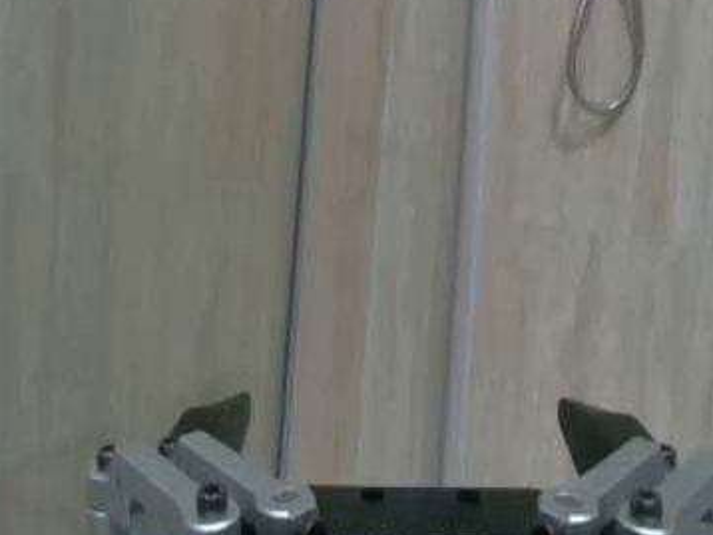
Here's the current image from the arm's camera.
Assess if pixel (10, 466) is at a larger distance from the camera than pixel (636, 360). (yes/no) No.
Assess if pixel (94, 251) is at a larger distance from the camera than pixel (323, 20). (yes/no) No.
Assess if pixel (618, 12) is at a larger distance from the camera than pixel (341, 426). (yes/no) No.
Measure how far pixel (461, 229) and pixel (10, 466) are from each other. They're about 75.3 cm apart.
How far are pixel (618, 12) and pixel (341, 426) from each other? 71.3 cm
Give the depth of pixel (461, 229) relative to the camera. The camera is 114.4 cm from pixel (461, 229).
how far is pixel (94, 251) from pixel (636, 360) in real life Best guess: 79.1 cm.
